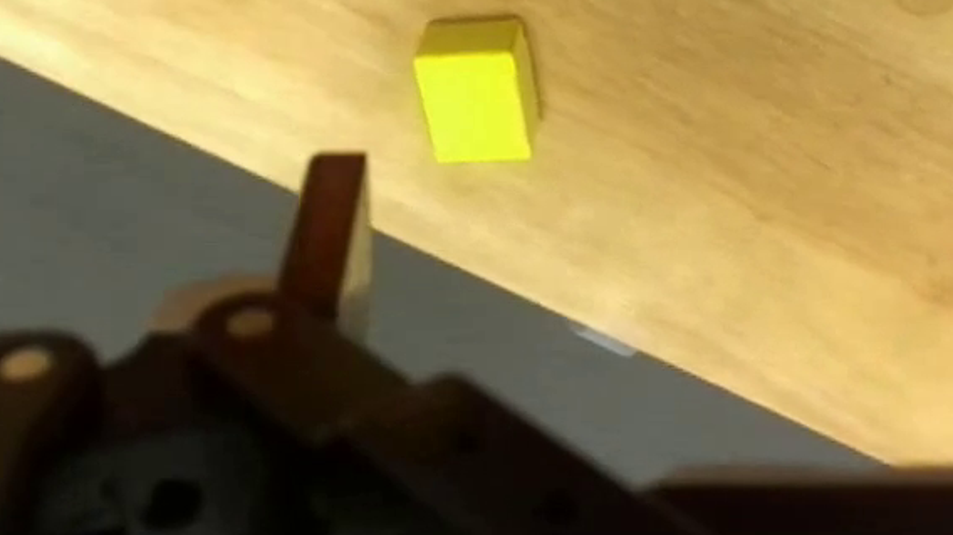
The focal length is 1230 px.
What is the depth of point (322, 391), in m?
0.102
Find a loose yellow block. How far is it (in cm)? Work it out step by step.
Pixel: (477, 111)
Edge pixels: (473, 17), (477, 163)
Span in the image = √((477 - 473)² + (163 - 17)²) = 146 px
True span ≈ 4.1 cm
Distance = focal length · true span / span in the image = 1230 · 4.1 / 146 = 34.5 cm
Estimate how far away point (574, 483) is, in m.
0.086
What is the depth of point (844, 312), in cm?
39.1
